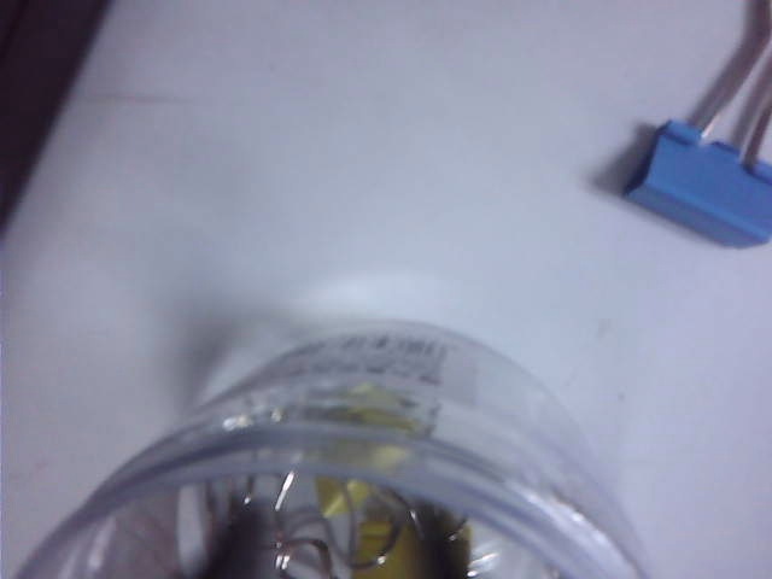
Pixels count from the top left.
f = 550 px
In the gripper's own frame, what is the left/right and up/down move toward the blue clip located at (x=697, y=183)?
right 6.5 cm, then up 4.7 cm

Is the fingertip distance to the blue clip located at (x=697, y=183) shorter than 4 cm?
no

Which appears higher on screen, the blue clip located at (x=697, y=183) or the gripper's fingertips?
the blue clip located at (x=697, y=183)

